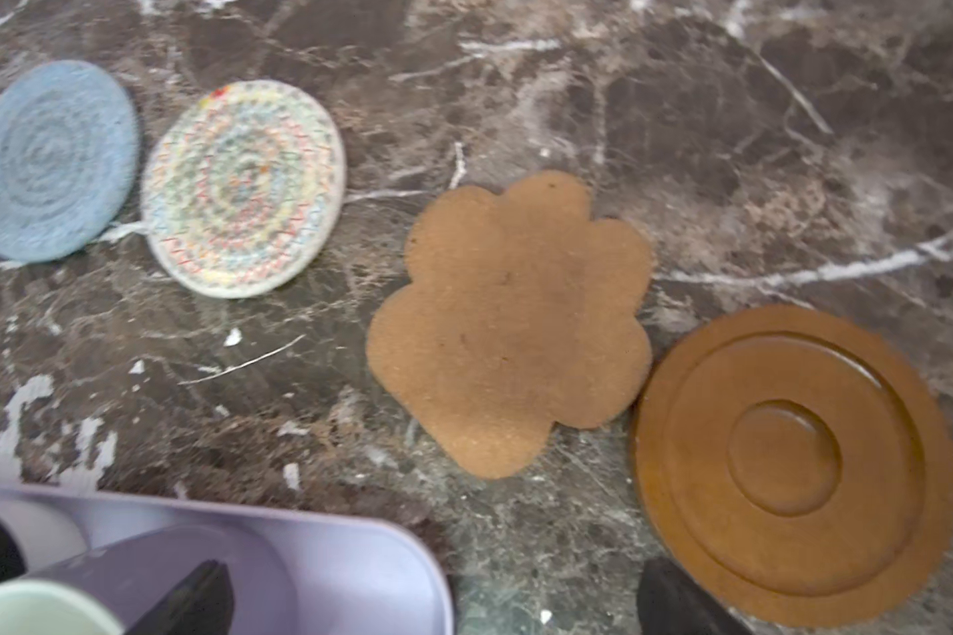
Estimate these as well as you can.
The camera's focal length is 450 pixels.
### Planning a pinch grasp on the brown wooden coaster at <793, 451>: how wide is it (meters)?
0.110m

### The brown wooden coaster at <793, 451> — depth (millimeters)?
175mm

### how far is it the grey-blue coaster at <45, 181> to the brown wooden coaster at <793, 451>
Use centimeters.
37.2cm

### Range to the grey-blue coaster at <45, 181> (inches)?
9.4in

